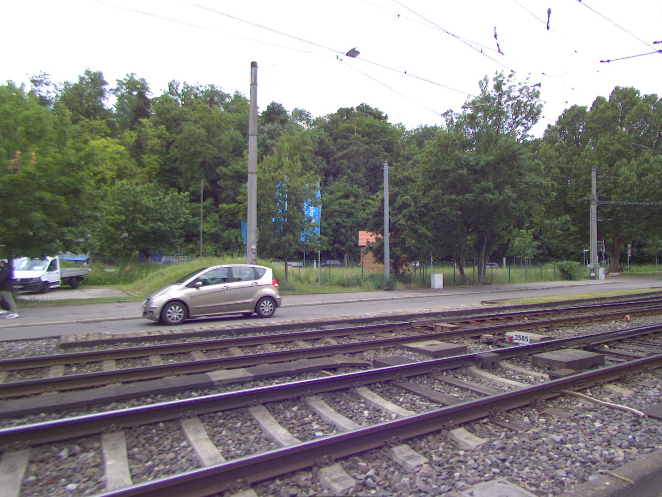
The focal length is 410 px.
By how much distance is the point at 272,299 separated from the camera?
479 inches

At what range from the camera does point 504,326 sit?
29.4 ft

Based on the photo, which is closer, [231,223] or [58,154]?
[58,154]

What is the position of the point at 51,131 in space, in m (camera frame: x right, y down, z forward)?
(-11.16, -4.47, 16.60)

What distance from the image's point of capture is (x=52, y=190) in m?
15.1

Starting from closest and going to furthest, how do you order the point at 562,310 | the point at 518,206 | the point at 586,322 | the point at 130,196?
the point at 586,322, the point at 562,310, the point at 518,206, the point at 130,196

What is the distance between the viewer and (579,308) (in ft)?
42.0

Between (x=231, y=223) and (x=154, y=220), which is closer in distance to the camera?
(x=154, y=220)

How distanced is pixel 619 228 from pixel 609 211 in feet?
25.1

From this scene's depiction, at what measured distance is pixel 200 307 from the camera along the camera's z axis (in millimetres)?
11052

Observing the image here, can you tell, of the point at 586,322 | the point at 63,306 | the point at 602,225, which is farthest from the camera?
the point at 602,225

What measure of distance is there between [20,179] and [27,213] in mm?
1123

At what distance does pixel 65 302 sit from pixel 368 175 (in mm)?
63580

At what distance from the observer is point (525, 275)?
33903mm

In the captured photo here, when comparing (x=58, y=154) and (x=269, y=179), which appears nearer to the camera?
(x=58, y=154)

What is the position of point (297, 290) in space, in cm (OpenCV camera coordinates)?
(-104, 126, 1270)

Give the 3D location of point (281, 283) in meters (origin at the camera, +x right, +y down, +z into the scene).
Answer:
(-1.49, 1.01, 12.36)

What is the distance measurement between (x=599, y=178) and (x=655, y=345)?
47.8 m

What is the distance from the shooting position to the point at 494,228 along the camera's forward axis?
100 feet

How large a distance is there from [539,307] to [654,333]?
3.96m

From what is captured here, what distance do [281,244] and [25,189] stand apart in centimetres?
1186

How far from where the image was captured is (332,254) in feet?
215

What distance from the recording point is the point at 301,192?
22.6 meters
